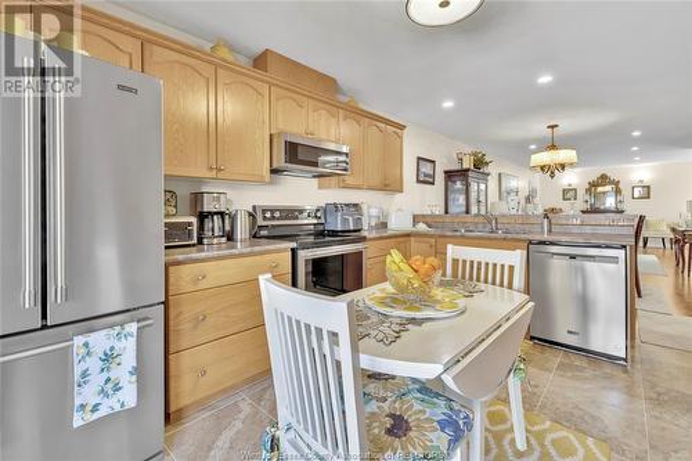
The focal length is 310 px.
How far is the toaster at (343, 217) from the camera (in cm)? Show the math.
Edge pixels: (323, 217), (363, 217)
True size ~ 40.1 cm
Apparent size = 363 - 323 = 40 px
Distance = focal length * true size / apparent size = 310 * 40.1 / 40 = 310.8 cm
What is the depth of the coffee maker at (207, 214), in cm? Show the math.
Edge pixels: (209, 191), (209, 244)
True size ~ 37.7 cm
Apparent size = 244 - 191 = 53 px
Distance = focal length * true size / apparent size = 310 * 37.7 / 53 = 220.5 cm
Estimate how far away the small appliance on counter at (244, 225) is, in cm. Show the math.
Edge pixels: (242, 208), (242, 242)
True size ~ 25.4 cm
Apparent size = 242 - 208 = 34 px
Distance = focal length * true size / apparent size = 310 * 25.4 / 34 = 231.6 cm
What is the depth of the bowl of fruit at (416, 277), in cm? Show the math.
Edge pixels: (386, 273), (440, 273)
True size ~ 21.7 cm
Apparent size = 440 - 386 = 54 px
Distance = focal length * true size / apparent size = 310 * 21.7 / 54 = 124.6 cm
